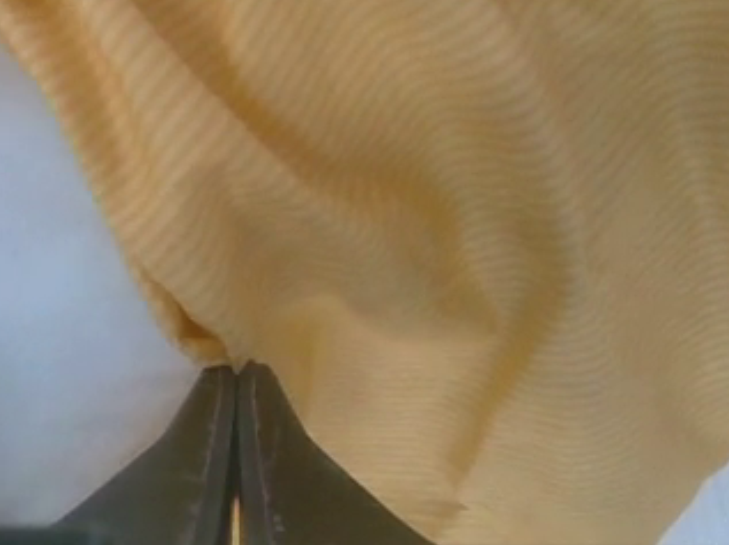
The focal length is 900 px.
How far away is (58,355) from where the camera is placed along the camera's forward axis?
17.7 centimetres

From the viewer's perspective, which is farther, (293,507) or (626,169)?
(626,169)

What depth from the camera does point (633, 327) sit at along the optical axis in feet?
0.571

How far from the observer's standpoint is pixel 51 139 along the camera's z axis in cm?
16.3

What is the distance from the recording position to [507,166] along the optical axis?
6.29 inches

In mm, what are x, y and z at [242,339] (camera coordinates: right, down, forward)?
(-22, 12, 162)

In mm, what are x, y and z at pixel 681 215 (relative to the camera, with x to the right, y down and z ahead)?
(57, -11, 171)

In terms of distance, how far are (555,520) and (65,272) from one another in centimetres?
10.7

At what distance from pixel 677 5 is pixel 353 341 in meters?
0.079

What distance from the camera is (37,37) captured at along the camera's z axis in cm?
14.9

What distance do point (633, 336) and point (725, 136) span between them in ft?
0.128

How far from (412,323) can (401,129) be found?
0.120 feet

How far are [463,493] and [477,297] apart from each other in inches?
1.50

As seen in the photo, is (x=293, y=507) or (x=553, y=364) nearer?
(x=293, y=507)

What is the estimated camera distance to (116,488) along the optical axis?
8.8 centimetres

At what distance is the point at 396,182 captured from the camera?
0.162 metres

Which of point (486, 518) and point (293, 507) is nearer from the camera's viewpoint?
point (293, 507)

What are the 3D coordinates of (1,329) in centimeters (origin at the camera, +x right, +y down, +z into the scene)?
(-7.3, 1.1, 17.3)

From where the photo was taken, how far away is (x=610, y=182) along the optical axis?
0.547ft

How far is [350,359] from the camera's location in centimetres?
17.0

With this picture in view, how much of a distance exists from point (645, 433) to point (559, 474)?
19 mm
